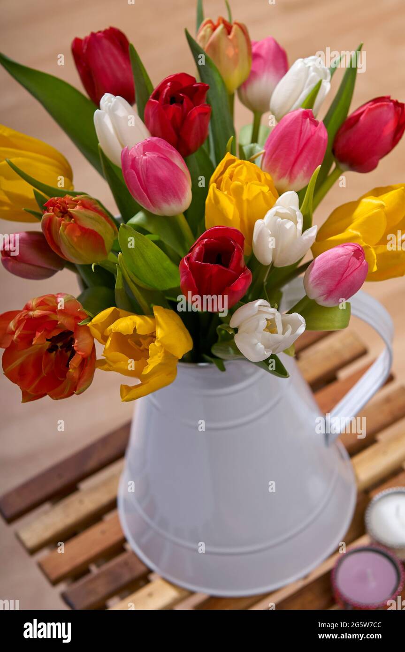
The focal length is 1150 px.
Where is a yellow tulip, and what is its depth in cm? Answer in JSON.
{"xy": [141, 347], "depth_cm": 59.6}
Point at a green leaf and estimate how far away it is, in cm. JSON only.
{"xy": [338, 113], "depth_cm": 66.7}
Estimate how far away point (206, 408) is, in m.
0.678
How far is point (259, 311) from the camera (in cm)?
58.0
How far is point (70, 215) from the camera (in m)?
0.582
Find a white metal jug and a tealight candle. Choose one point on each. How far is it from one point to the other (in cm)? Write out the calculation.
White metal jug: pixel (240, 474), depth ≈ 70.7 cm
Tealight candle: pixel (367, 578), depth ≈ 78.5 cm
Difference in the image plane ≈ 12.1 cm
Depth difference = 78.5 - 70.7 = 7.8 cm
Distance = sqrt(difference in the image plane^2 + depth difference^2) = sqrt(12.1^2 + 7.8^2) = 14.4 cm
